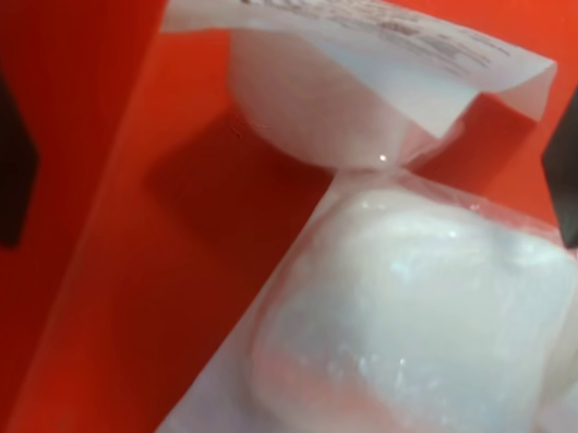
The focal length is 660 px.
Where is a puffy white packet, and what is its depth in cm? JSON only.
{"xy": [351, 84], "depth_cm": 12.3}
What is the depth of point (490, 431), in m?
0.102
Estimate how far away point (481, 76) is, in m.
0.132
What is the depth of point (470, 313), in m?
0.112
